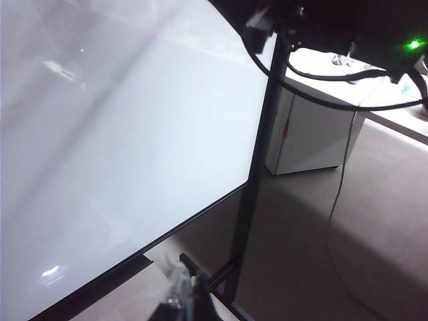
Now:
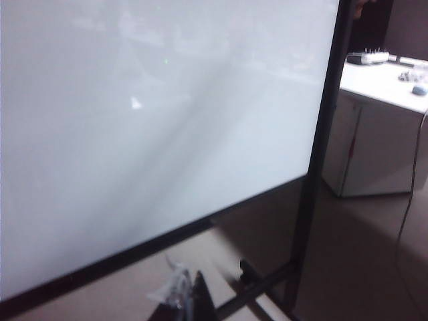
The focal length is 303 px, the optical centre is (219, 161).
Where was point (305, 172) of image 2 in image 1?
[246, 179]
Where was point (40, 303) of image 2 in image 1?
out of view
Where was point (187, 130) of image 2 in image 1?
[107, 166]
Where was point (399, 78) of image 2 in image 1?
[333, 61]
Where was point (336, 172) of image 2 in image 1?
[271, 150]
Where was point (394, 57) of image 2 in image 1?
hidden
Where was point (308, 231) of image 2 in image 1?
[248, 231]
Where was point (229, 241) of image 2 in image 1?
hidden
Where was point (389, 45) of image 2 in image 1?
hidden
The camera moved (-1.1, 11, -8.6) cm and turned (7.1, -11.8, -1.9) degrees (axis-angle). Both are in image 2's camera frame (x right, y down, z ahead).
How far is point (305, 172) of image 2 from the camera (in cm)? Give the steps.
Same point in image 1: (246, 179)
Lens distortion: small
Without the rotation = (246, 179) rotated by (-7.1, 11.8, 1.9) degrees = (311, 221)
Parallax in y = 221 - 172 = 49 px
Pixels from centre = 221 - 161 = 60 px
Depth = (focal length × move down - pixels from centre × move ahead) / parallax = (303 × 11 - 60 × (-8.6)) / 49 = (3333 - (-516)) / 49 = 3849 / 49 = 78.6 cm
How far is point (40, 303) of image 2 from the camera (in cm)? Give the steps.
Same point in image 1: out of view, so can't triangulate
Depth ≈ 45.7 cm
